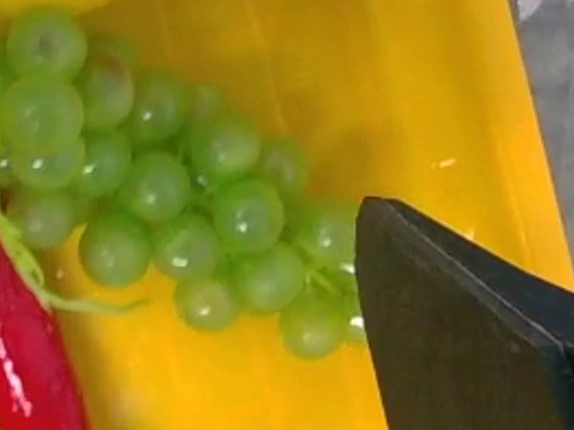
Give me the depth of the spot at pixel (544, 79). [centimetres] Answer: 30.1cm
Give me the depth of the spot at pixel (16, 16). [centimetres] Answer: 21.1cm
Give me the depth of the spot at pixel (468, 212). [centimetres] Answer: 26.3cm
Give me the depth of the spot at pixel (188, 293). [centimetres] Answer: 25.6cm
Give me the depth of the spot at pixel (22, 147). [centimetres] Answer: 20.5cm
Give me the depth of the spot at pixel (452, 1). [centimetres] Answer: 22.8cm
